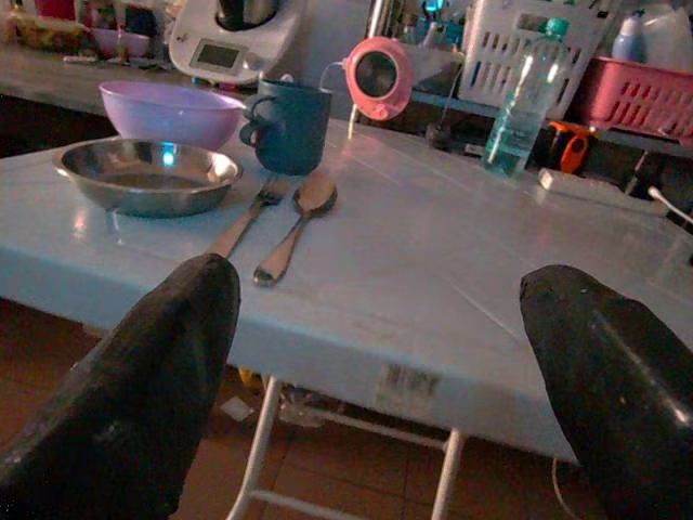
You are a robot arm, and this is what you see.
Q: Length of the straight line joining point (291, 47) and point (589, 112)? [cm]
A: ~63.3 cm.
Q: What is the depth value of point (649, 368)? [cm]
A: ~6.1 cm.
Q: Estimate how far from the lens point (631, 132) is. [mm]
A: ~732 mm.
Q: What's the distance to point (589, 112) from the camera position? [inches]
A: ~29.0 in.
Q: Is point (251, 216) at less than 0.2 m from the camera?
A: Nope.
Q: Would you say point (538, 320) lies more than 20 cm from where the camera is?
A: Nope.
